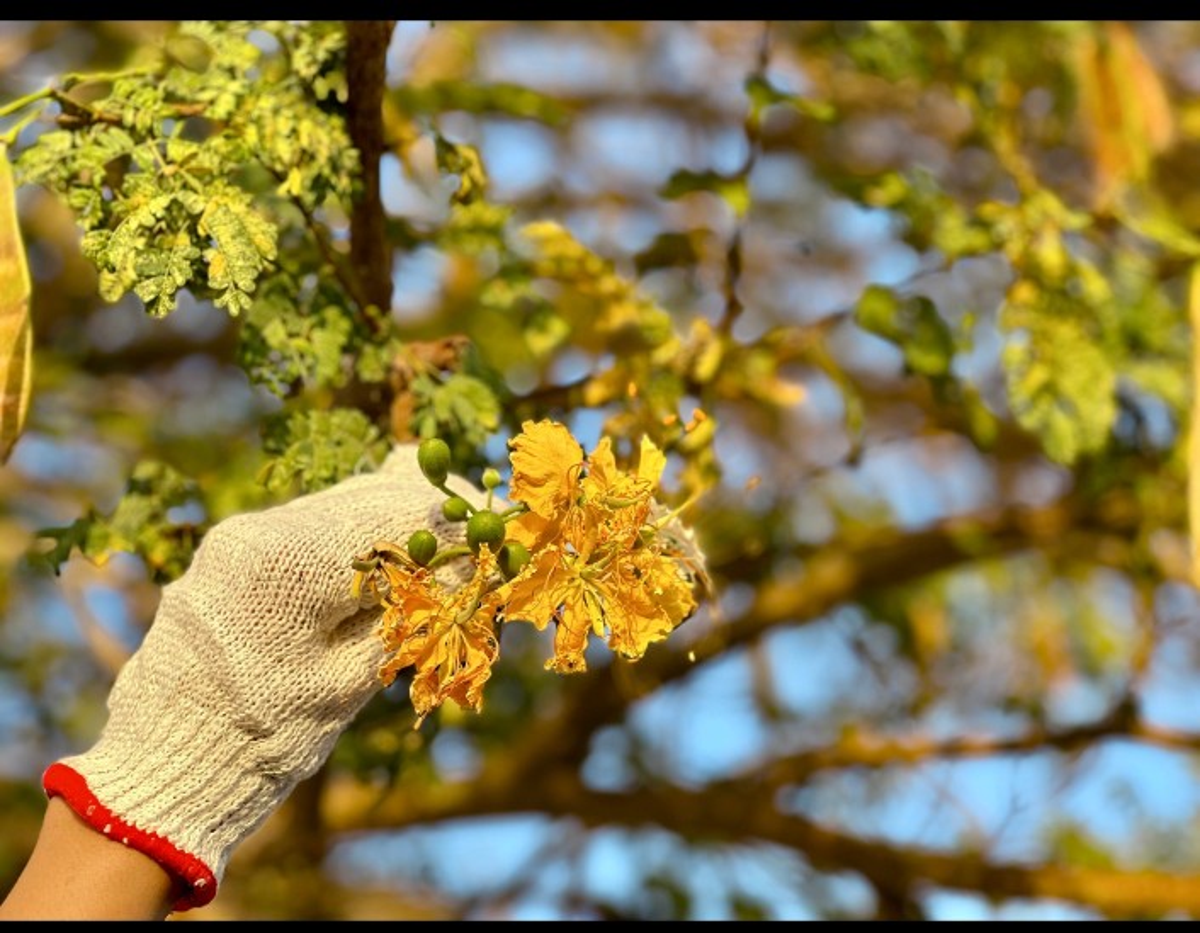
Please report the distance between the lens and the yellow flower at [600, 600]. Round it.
82 cm
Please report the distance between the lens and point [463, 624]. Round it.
81 cm
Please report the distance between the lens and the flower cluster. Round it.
82 cm
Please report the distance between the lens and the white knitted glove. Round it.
87 cm
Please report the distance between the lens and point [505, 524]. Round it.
82 cm
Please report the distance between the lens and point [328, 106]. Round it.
97 cm
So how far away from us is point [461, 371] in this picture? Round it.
100 cm
